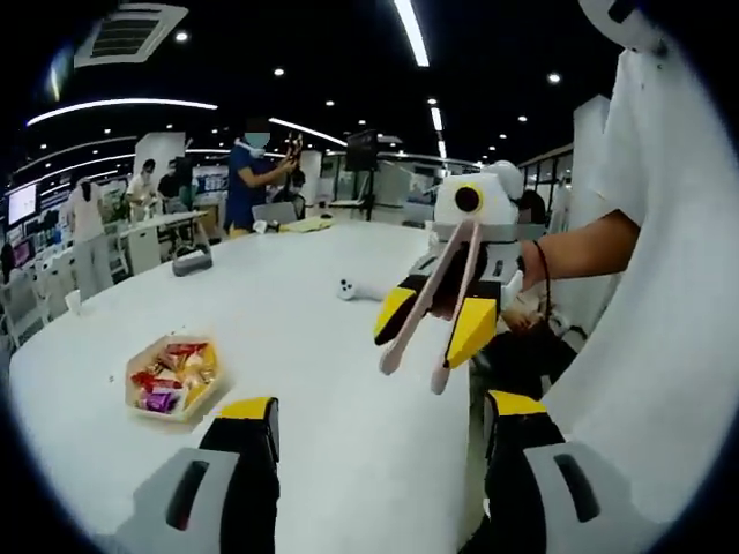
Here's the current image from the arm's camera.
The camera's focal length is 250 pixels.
**Find out if the spot at <318, 170> is farther than 900 centimeters from the camera
(yes/no)**
no

**Find a white table and give the pixel.**
<299, 346>

**Between the spot at <232, 328> and the spot at <280, 249>, which is nearer the lens? Answer in a sentence.**
Of the spot at <232, 328> and the spot at <280, 249>, the one nearer the lens is the spot at <232, 328>.

